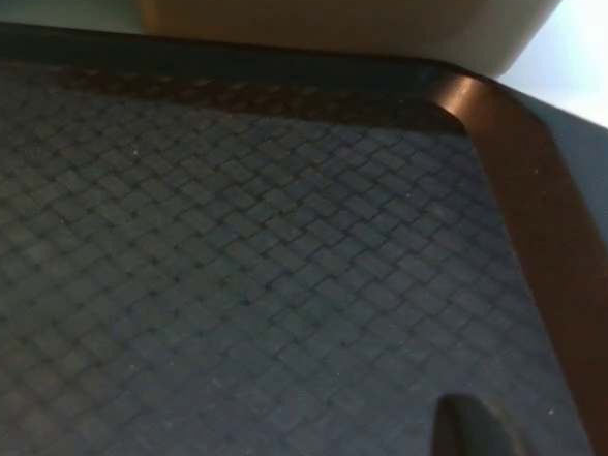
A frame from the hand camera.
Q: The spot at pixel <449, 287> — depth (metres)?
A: About 0.308 metres
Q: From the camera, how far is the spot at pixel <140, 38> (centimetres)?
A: About 37.5 centimetres
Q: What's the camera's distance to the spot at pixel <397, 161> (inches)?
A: About 13.9 inches
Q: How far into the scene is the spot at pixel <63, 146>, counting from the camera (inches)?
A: About 13.2 inches
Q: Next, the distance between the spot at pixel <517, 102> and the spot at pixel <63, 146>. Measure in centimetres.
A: About 16.9 centimetres
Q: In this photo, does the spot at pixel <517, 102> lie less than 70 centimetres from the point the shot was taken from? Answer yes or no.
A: Yes
